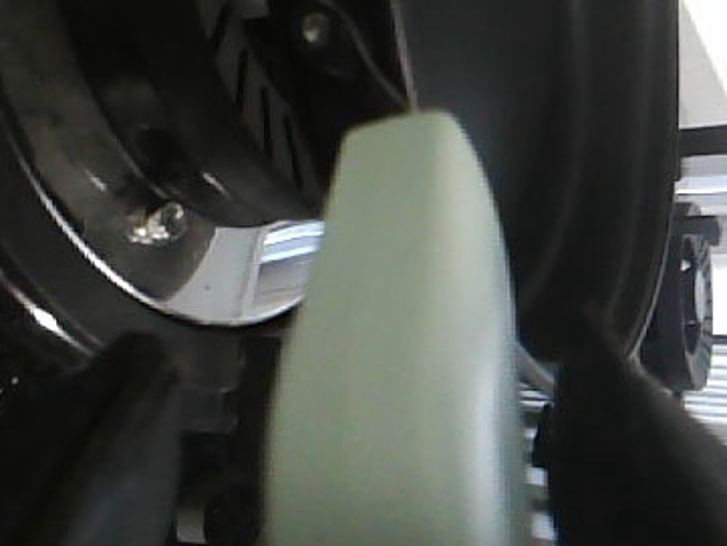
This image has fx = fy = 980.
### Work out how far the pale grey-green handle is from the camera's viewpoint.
9.2 cm

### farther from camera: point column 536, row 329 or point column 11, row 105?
Point column 536, row 329

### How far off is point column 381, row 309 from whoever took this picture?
9.6 cm

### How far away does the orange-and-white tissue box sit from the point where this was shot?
I can't answer that: there isn't an orange-and-white tissue box in the photo.

